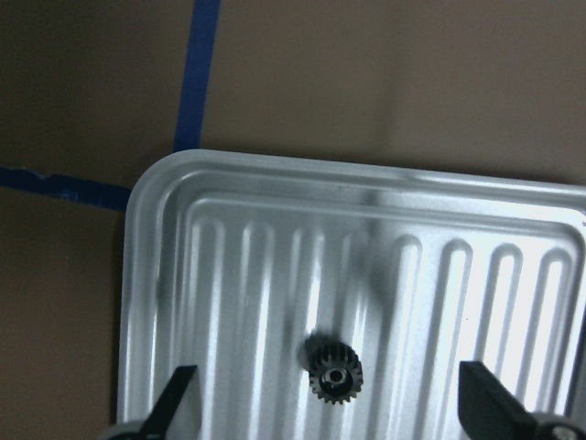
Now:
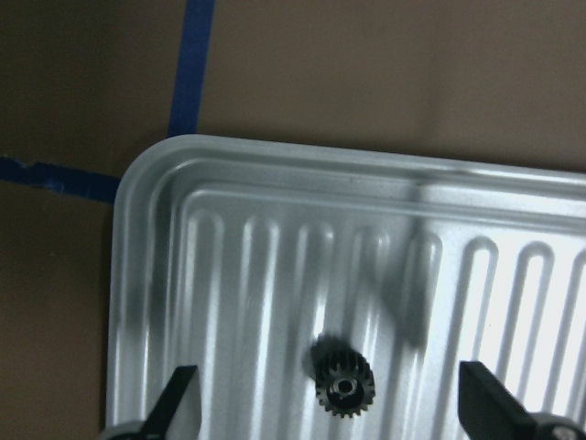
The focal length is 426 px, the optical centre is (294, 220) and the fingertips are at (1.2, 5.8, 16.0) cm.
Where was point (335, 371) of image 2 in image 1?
[326, 362]
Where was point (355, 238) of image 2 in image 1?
[344, 241]
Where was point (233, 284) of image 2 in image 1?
[234, 284]
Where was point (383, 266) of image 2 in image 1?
[369, 266]
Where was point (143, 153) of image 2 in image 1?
[152, 166]
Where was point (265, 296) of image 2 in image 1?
[262, 295]
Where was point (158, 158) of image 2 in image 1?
[166, 170]
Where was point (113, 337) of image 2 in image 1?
[125, 333]
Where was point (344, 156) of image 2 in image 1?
[333, 167]
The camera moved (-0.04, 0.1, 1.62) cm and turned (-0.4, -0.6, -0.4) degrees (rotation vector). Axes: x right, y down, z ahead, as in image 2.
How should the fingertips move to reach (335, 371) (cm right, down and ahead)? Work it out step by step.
Match in image 1: (326, 362)
Lens distortion: small
With the camera's turn undone = (326, 362) rotated by (0.4, 0.6, 0.4) degrees = (329, 359)
Disparity in y = 359 - 371 = -12 px
Pixels from centre = 359 - 220 = 139 px
Depth = (focal length * move down - pixels from centre * move ahead) / disparity = (426 * 0.1 - 139 * 1.62) / (-12) = (42.6 - 225.18) / (-12) = -182.58 / (-12) = 15.2 cm
Right of the camera = (x - centre x) * depth / focal length = (335 - 294) * 15.2 / 426 = 1.5 cm
Down from the camera = (y - centre y) * depth / focal length = (371 - 220) * 15.2 / 426 = 5.4 cm
From the fingertips = (right, down, depth) - fingertips = (1.5, 5.4, 15.2) - (1.2, 5.8, 16.0) = (0.3, -0.4, -0.8) cm
If I closed now, would that point be between the fingertips? yes
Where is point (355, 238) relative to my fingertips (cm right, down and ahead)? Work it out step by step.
Match in image 1: (344, 241)
Lens distortion: small
With the camera's turn undone = (344, 241) rotated by (0.4, 0.6, 0.4) degrees = (348, 238)
Disparity in x = 348 - 355 = -7 px, too small to triangulate
Depth by eye ≈ 15.6 cm
Right of the camera = (x - centre x) * depth / focal length = (355 - 294) * 15.6 / 426 = 2.2 cm
Down from the camera = (y - centre y) * depth / focal length = (238 - 220) * 15.6 / 426 = 0.7 cm
From the fingertips = (right, down, depth) - fingertips = (2.2, 0.7, 15.6) - (1.2, 5.8, 16.0) = (1.0, -5.1, -0.4) cm
If I closed now, would that point be between the fingertips? no
